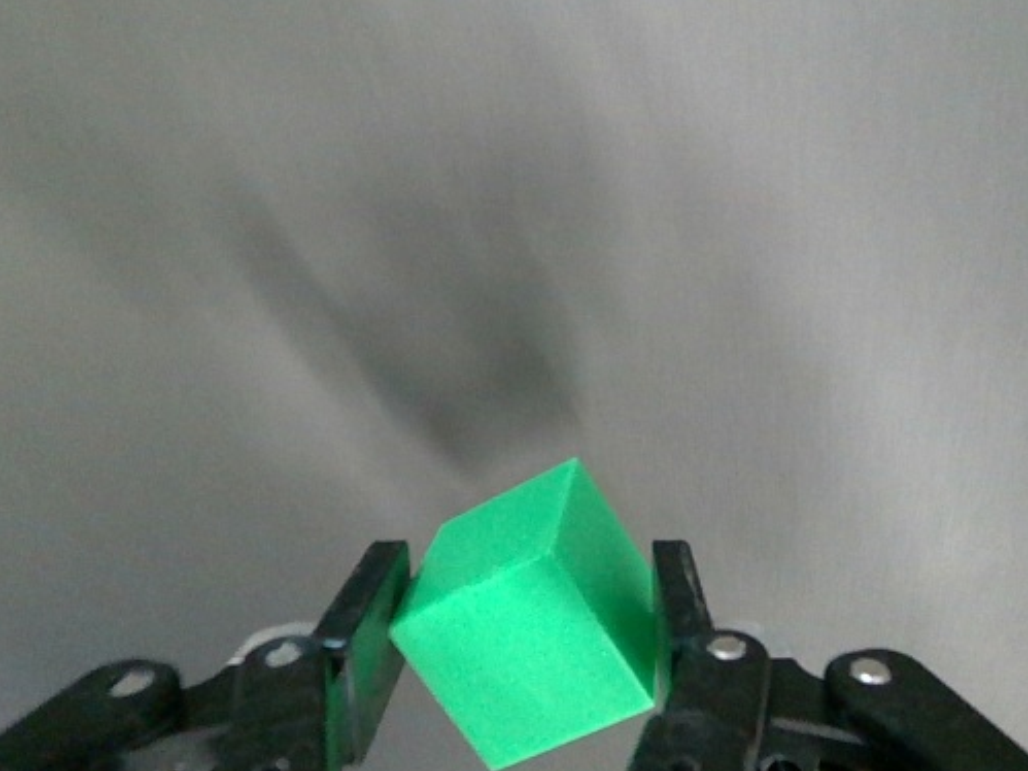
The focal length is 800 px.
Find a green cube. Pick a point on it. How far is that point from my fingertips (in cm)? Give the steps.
Where the fingertips would meet: at (531, 618), depth: about 16.4 cm
Green cube: at (522, 625), depth: about 13.6 cm
Forward = object depth - fingertip depth = 13.6 - 16.4 = -2.8 cm
Right of the fingertips: about 0.0 cm
Down from the fingertips: about -1.0 cm
Distance = sqrt(forward^2 + right^2 + down^2) = sqrt((-2.8)^2 + 0.0^2 + (-1.0)^2) = 3.0 cm
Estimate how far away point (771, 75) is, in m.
0.175
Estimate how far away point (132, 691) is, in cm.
10.5
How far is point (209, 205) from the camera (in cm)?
19.1
